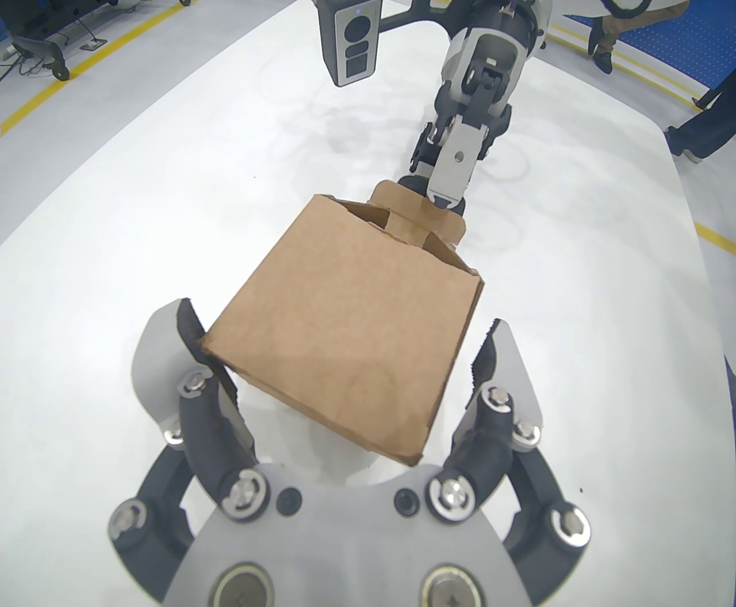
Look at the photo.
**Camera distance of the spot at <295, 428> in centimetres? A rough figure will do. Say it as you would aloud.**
Fifteen centimetres.

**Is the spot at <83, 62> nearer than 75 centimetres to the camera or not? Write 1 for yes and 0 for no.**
0

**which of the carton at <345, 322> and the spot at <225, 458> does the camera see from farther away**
The carton at <345, 322>.

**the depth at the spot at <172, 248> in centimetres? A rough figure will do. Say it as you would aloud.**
Nineteen centimetres.

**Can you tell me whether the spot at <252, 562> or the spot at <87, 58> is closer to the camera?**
The spot at <252, 562>.

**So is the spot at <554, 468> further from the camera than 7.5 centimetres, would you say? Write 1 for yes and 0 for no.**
1

